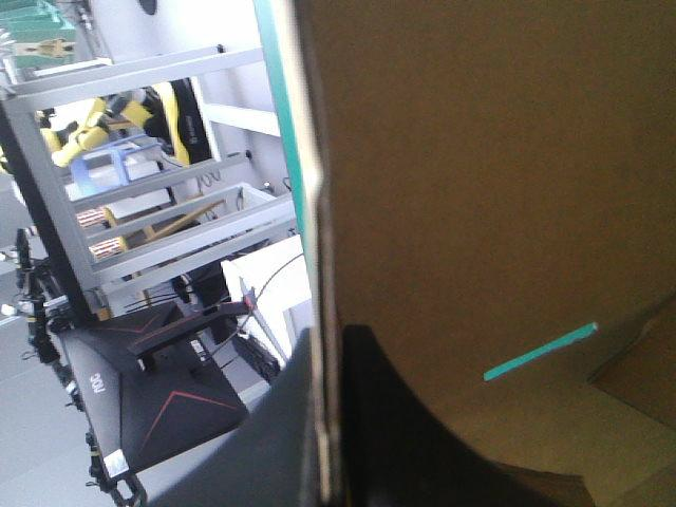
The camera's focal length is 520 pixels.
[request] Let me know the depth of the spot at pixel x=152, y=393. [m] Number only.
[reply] 2.22
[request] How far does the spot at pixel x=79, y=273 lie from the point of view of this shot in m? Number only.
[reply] 2.66
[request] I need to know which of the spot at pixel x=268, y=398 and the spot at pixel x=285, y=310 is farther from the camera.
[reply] spot at pixel x=285, y=310
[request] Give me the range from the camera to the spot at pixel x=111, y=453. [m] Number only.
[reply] 1.98
